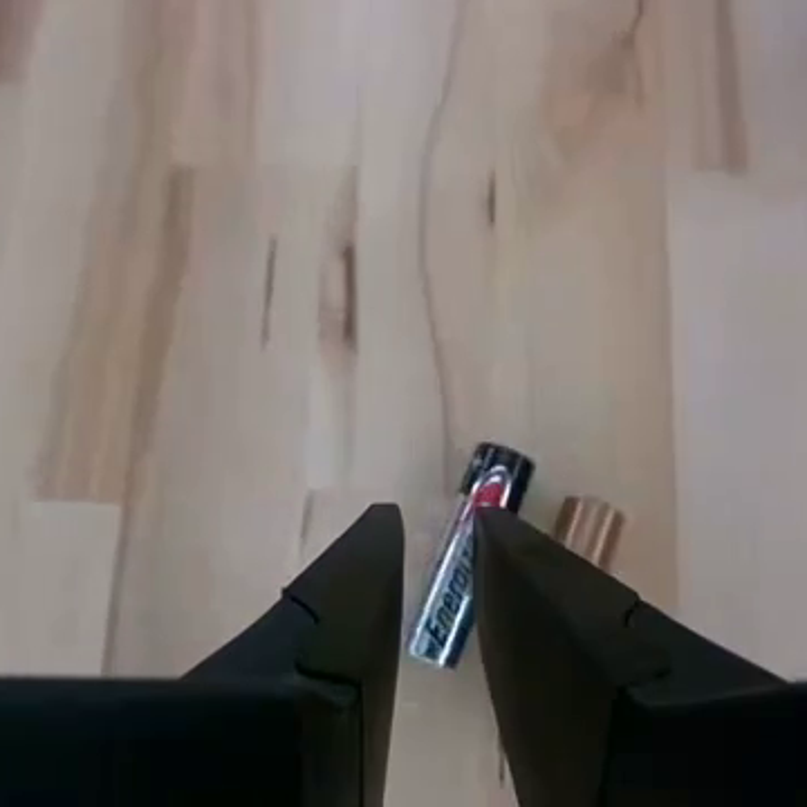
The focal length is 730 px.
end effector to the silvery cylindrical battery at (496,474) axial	4.9 cm.
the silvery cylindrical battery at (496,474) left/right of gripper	Right.
